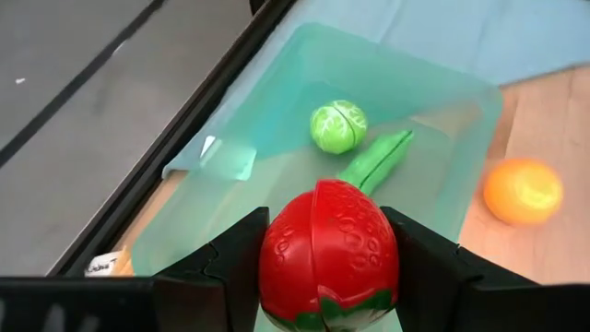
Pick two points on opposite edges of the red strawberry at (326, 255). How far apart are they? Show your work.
Actual span: about 3.8 cm
Edge pixels: (260, 255), (398, 255)
Span in the image = 398 - 260 = 138 px
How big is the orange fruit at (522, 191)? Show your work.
Actual span: about 5.4 cm
Edge pixels: (522, 158), (522, 224)
Span in the image = 224 - 158 = 66 px
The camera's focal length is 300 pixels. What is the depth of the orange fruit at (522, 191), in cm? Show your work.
Depth = focal length * actual span / span in the image = 300 * 5.4 / 66 = 24.5 cm
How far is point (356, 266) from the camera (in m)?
0.07
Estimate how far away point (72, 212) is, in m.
1.15
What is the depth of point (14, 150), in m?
1.29
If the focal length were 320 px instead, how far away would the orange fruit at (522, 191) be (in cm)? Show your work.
Depth = focal length * actual span / span in the image = 320 * 5.4 / 66 = 26.2 cm
